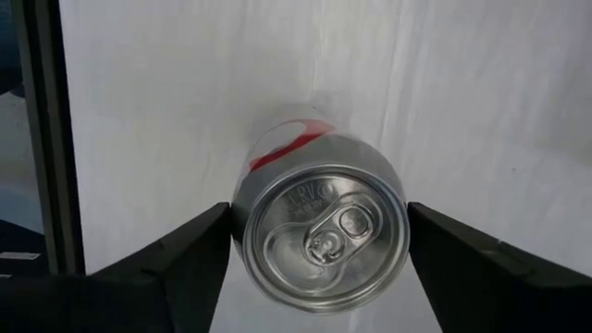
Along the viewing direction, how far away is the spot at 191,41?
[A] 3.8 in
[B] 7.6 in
[B]
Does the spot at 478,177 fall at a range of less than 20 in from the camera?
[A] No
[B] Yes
[B]
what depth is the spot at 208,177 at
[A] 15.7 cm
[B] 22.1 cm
[B]
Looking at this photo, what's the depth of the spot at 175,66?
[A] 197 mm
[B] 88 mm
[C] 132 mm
[A]
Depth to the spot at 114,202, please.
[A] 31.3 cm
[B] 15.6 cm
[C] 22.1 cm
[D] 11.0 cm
[C]
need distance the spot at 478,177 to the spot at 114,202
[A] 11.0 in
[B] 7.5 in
[A]
